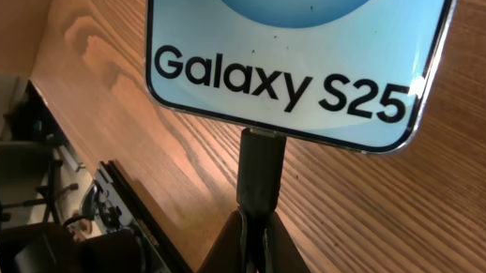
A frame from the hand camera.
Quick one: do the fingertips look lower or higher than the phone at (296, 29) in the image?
lower
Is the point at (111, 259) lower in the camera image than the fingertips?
yes
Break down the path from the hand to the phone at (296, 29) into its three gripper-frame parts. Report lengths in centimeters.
1.0 cm right, then 6.0 cm up, then 0.2 cm back
